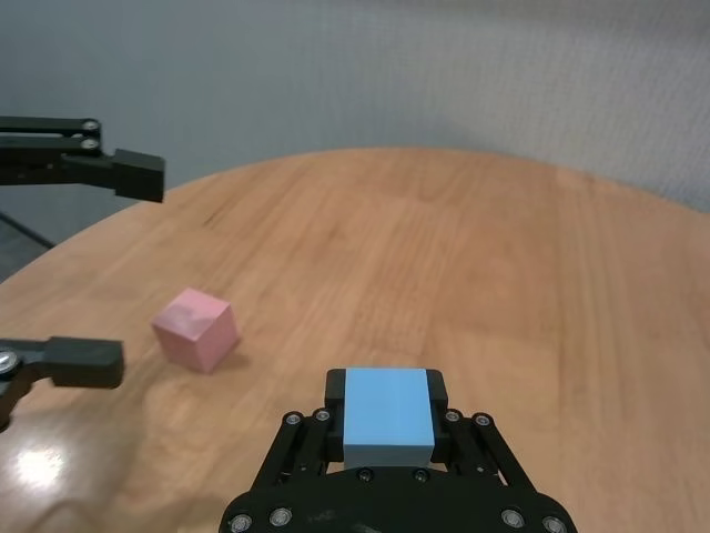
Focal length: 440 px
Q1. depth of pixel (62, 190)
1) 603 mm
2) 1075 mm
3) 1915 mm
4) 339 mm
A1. 2

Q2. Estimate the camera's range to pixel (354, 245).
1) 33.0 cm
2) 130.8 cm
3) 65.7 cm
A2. 1

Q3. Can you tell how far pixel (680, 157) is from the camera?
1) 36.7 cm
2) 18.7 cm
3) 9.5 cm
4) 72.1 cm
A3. 1

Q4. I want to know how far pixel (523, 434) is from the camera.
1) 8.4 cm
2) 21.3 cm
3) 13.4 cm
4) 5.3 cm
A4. 2

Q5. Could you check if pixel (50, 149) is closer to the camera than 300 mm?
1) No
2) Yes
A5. 2

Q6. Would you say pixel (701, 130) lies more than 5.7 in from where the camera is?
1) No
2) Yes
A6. 2

